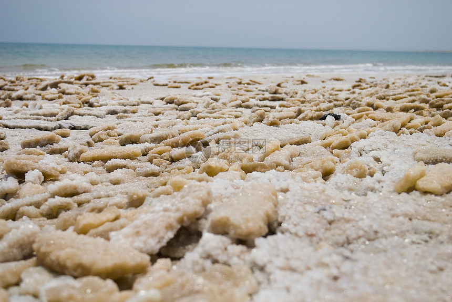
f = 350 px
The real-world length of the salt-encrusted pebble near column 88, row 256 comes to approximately 12.0 centimetres.
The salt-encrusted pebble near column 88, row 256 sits 35.2 centimetres from the camera.
